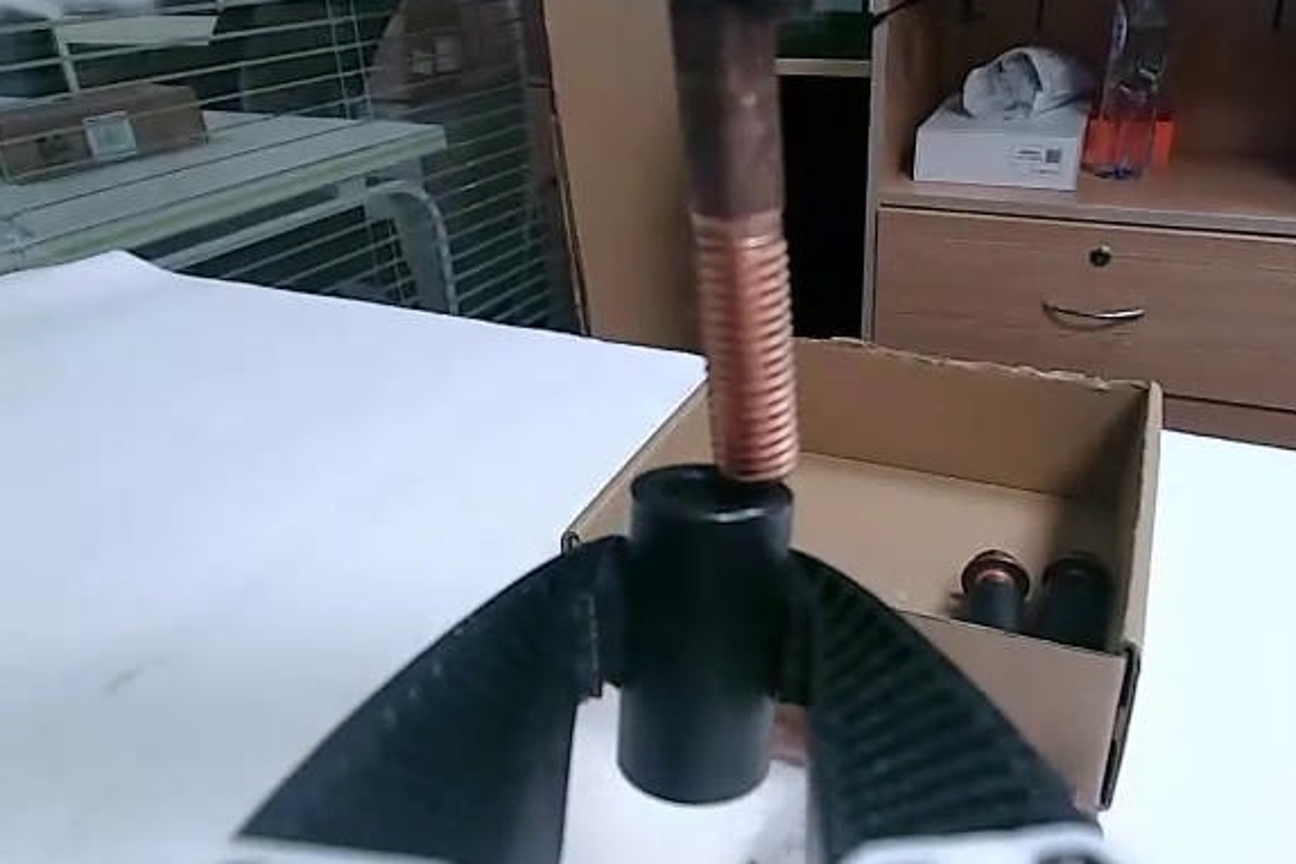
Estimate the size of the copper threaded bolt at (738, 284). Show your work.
Actual size ≈ 5.4 cm
Edges: (722, 5), (750, 479)
Size in the image = √((750 - 722)² + (479 - 5)²) = 475 px
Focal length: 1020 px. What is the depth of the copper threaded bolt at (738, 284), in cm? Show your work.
Distance from the camera = focal length · actual size / size in the image = 1020 · 5.4 / 475 = 11.6 cm
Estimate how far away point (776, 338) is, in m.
0.12
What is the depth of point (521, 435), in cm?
45.6
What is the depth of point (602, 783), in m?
0.27
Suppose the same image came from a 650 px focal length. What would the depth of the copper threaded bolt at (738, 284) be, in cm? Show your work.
Distance from the camera = focal length · actual size / size in the image = 650 · 5.4 / 475 = 7.4 cm
